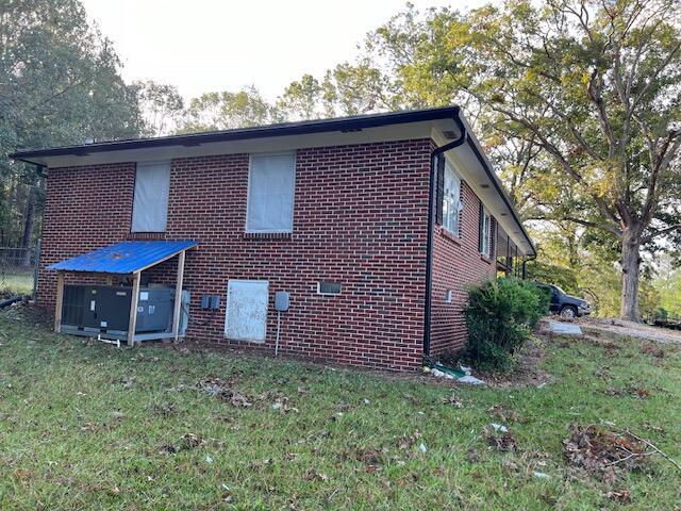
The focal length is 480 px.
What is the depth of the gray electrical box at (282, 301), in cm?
775.0
